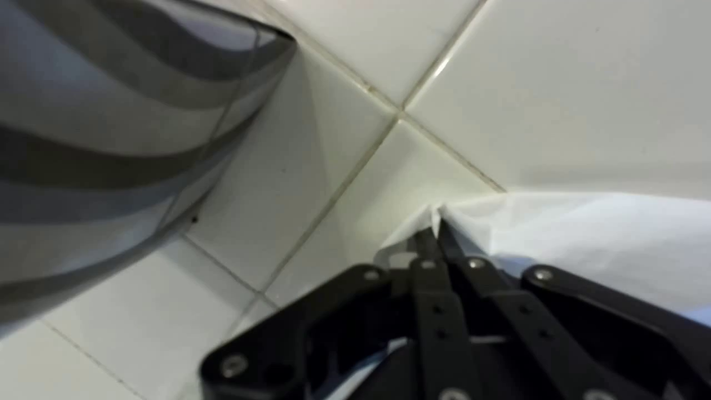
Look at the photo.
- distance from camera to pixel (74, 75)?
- 78 mm
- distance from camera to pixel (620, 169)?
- 152 mm
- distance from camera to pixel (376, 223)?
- 179 mm
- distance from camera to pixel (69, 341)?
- 237 mm
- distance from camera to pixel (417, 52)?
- 155 mm
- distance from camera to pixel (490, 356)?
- 91 mm
